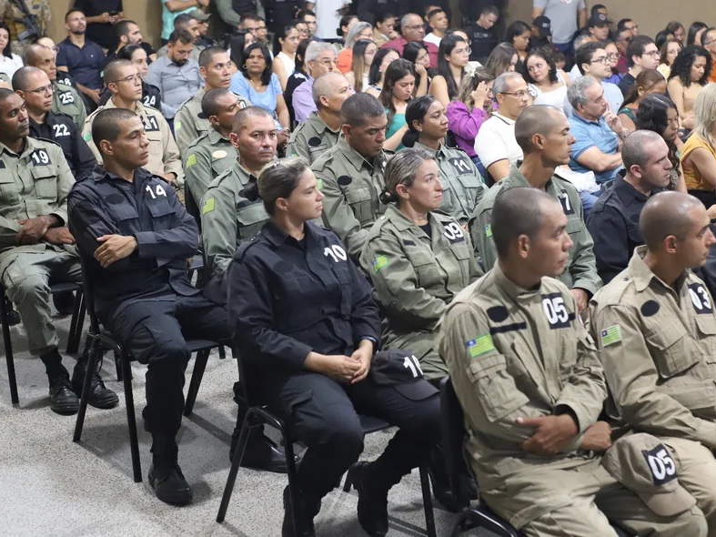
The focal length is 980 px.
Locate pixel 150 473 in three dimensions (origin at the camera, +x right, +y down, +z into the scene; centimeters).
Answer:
(-73, 72, 345)

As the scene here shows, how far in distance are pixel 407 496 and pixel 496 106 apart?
2843 millimetres

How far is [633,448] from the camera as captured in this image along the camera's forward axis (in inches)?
95.1

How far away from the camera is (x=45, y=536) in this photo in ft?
10.3

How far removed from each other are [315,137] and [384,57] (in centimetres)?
187

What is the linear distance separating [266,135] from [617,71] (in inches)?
243

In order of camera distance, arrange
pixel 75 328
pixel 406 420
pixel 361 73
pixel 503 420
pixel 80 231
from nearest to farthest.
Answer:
pixel 503 420
pixel 406 420
pixel 80 231
pixel 75 328
pixel 361 73

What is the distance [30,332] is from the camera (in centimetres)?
399

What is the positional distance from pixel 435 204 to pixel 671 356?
3.61 feet

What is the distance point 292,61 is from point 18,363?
13.7 feet

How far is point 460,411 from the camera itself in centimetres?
249

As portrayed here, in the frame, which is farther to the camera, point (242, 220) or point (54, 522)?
point (242, 220)

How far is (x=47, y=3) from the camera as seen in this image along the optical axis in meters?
8.91

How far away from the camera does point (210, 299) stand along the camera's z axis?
3.67m

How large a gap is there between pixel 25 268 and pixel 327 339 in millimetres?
1590

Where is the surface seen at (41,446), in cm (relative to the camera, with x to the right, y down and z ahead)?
(-121, 68, 375)

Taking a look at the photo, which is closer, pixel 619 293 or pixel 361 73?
pixel 619 293

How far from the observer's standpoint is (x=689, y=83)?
7171 millimetres

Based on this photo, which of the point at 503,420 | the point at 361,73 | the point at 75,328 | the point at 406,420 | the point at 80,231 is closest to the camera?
the point at 503,420

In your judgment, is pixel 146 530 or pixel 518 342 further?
pixel 146 530

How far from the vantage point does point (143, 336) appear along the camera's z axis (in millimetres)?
3418

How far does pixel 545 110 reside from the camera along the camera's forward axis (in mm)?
3782

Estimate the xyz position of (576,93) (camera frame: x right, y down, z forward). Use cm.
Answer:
(118, -95, 531)
